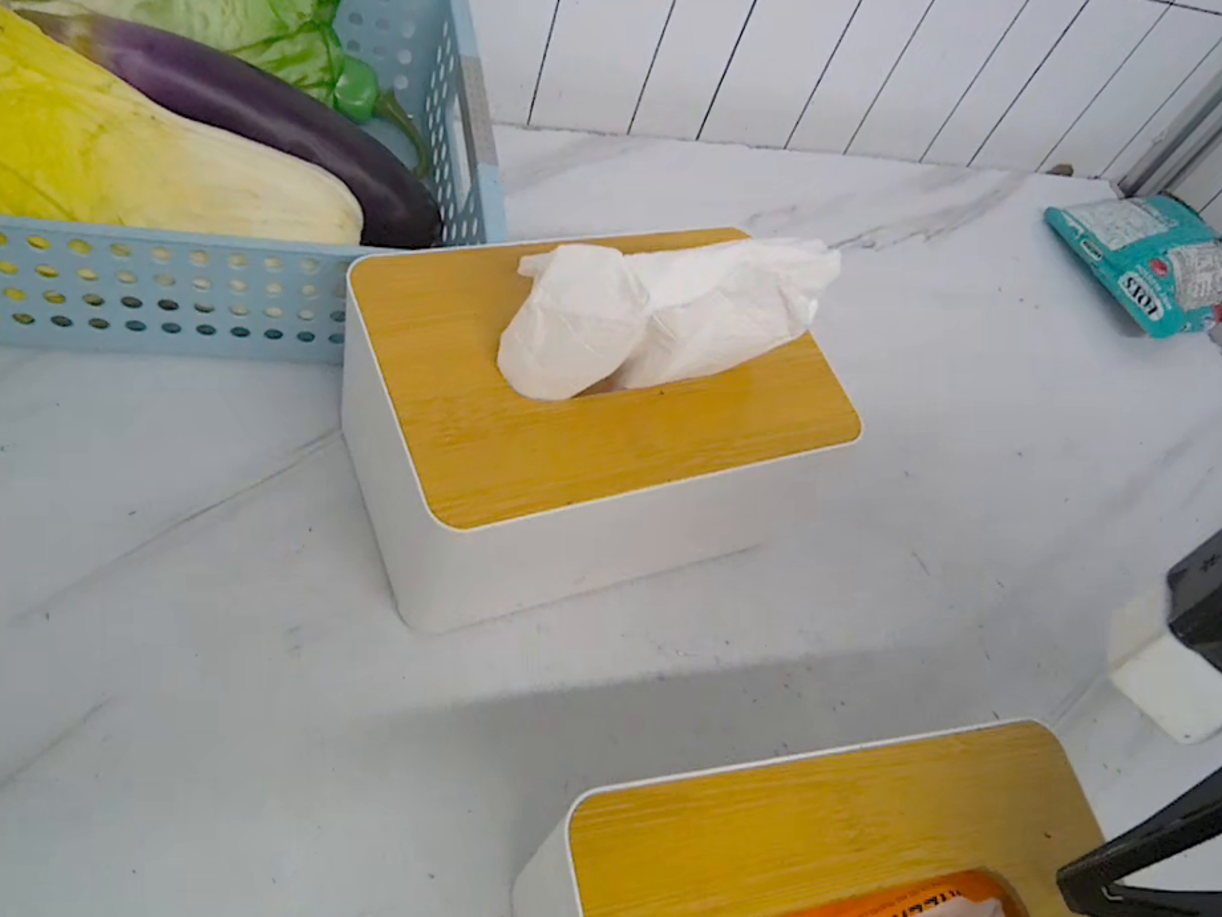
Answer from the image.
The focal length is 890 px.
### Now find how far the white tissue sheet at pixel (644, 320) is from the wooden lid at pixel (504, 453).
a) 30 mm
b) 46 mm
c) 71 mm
c) 71 mm

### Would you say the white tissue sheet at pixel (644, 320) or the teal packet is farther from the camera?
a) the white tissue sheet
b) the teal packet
b) the teal packet

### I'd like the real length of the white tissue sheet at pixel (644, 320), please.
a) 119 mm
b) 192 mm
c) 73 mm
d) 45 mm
a) 119 mm

